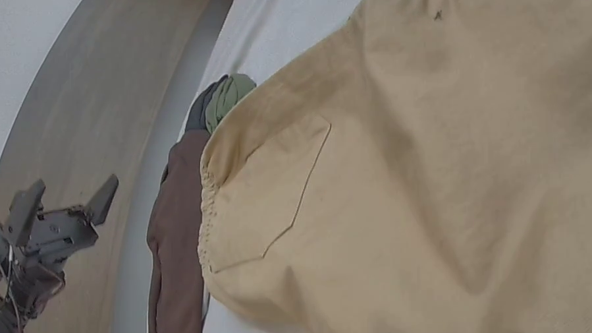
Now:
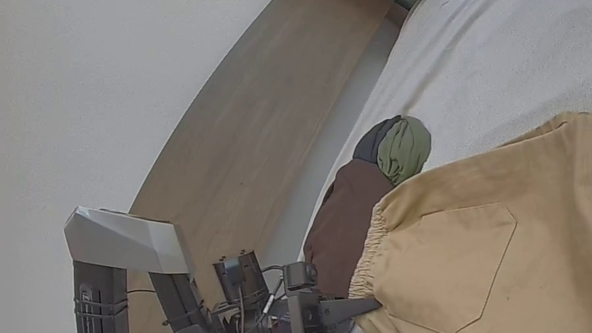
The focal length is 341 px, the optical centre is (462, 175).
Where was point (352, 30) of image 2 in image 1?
[181, 5]
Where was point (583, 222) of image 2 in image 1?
[377, 87]
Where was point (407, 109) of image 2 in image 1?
[235, 69]
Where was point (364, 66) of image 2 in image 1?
[198, 43]
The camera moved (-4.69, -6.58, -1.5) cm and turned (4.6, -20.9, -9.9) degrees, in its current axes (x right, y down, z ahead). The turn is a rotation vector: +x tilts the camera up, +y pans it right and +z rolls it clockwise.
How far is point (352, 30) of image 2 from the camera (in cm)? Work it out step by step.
Match in image 1: (181, 5)
Lens distortion: too large to triangulate
Estimated depth ≈ 121.2 cm
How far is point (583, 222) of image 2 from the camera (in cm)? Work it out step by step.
Match in image 1: (377, 87)
Lens distortion: small
With the camera's turn undone = (377, 87) rotated by (-4.6, 20.9, 9.9) degrees = (517, 115)
Parallax in y = 115 − 222 = -107 px
Pixels from centre = 115 − 175 = -60 px
Depth = (focal length × move down − pixels from centre × move ahead) / parallax = (341 × (-6.58) − (-60) × (-1.5)) / (-107) = (-2243.78 − 90) / (-107) = -2333.78 / (-107) = 21.8 cm
